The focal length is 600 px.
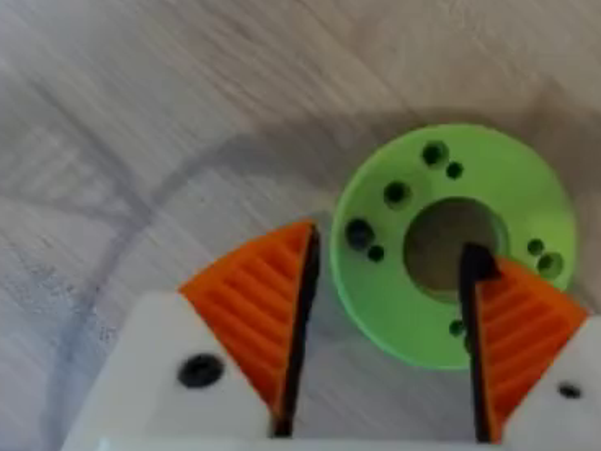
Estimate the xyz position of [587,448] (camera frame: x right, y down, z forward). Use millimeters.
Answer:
(59, 46, 118)

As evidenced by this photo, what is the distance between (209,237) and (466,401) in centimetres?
11.7

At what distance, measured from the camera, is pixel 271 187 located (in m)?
0.23

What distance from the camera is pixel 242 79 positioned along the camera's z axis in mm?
222

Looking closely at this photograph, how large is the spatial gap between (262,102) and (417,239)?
3.02 inches

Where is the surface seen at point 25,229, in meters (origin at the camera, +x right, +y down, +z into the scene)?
(-0.100, 0.001, 0.234)

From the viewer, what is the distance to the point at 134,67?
0.735 ft

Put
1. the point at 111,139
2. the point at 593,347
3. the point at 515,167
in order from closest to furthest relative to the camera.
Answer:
the point at 593,347 → the point at 515,167 → the point at 111,139

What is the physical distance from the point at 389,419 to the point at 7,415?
14.5cm

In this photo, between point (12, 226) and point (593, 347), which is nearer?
point (593, 347)

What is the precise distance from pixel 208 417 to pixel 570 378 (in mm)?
84

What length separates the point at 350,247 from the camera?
209 millimetres

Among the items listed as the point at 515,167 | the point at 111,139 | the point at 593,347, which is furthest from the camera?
the point at 111,139

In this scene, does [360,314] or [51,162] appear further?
[51,162]

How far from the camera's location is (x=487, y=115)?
216 mm

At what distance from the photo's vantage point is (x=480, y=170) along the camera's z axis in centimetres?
20.5

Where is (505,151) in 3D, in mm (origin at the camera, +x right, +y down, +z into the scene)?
(72, -26, 204)

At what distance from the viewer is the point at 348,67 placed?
21.8cm

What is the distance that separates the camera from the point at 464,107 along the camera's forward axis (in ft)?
0.71

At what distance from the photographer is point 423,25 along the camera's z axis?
8.44 inches

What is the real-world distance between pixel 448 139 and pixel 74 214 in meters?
0.14

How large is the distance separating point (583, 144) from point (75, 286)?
198mm
